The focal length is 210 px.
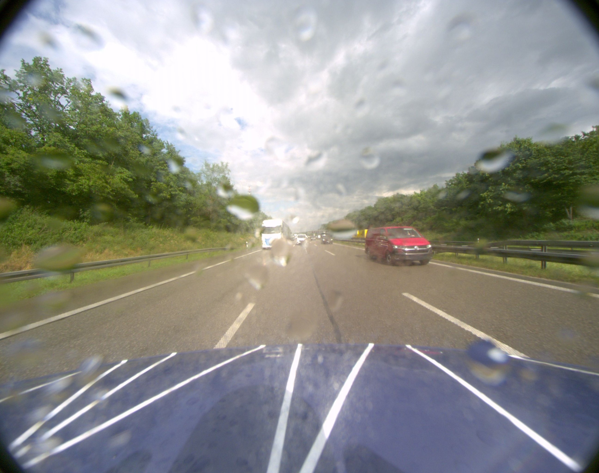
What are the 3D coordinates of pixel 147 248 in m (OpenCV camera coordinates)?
(-11.71, 0.74, 16.10)

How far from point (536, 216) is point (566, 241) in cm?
1201

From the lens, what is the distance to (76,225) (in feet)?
44.7

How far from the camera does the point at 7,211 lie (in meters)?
10.7

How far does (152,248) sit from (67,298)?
11365mm

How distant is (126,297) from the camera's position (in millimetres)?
6427

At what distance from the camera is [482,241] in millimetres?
36010

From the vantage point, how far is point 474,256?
9716 mm

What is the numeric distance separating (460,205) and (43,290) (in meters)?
72.6

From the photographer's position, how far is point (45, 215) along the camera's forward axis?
13711 mm

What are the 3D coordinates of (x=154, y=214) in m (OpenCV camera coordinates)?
(-17.54, -2.97, 25.33)

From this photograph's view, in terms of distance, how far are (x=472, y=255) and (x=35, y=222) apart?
2226cm

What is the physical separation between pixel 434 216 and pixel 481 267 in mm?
57438

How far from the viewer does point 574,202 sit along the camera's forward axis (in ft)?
92.8

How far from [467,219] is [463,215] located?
1416 mm

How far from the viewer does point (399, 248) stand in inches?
418

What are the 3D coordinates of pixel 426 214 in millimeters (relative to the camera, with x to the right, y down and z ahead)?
(38166, -7213, 63569)

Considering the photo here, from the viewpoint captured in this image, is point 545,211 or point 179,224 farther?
point 545,211

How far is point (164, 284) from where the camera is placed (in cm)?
796

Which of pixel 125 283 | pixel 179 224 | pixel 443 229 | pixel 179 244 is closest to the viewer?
pixel 125 283

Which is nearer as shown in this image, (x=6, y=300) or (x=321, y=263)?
(x=6, y=300)

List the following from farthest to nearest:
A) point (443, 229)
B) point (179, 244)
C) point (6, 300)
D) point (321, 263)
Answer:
point (443, 229), point (179, 244), point (321, 263), point (6, 300)

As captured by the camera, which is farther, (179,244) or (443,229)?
(443,229)
